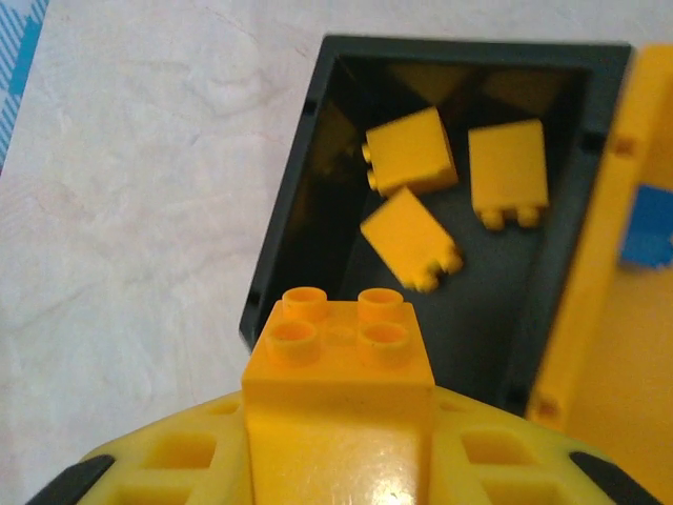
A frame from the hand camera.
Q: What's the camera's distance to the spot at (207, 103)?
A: 31.8 centimetres
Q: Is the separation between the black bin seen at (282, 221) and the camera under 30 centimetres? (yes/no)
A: yes
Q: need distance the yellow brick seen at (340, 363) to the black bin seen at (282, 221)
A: 12.5 centimetres
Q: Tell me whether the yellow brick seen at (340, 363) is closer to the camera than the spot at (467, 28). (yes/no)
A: yes
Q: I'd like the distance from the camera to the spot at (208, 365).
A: 29.0 centimetres
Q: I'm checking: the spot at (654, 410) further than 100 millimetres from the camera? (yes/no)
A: yes
